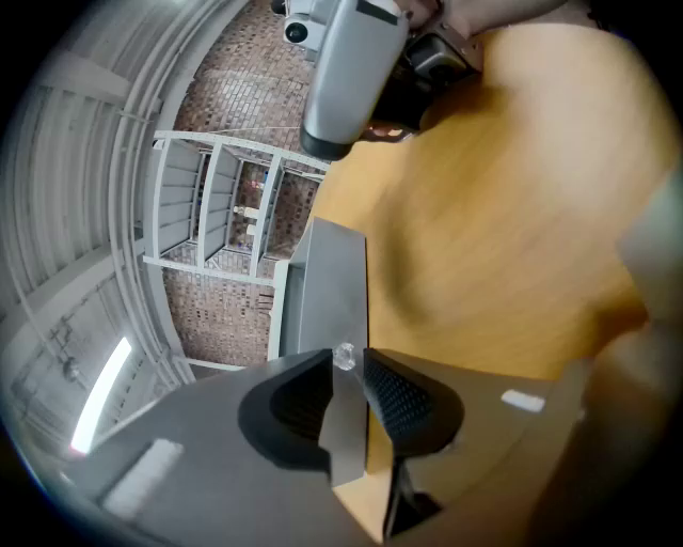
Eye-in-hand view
In the real scene, the box at 330,282 and point 388,274 are separated by 6 centimeters, point to point.
The segment joining point 354,248 and point 385,238 has a length of 4 centimeters.
Weighing point 349,359 against point 388,274 for camera distance, the nearer is point 349,359.
Measured point to point, point 315,240 and point 339,371 are 13 centimeters apart.
